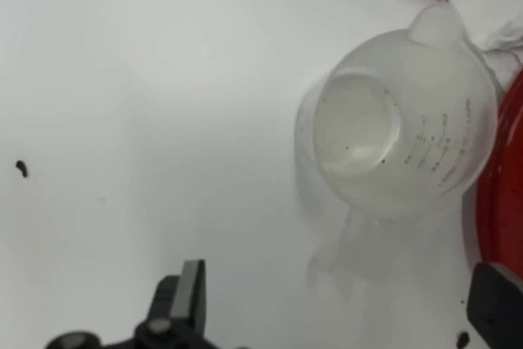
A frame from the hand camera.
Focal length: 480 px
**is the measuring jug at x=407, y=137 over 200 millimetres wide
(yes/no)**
no

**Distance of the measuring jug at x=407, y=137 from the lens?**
0.293 metres

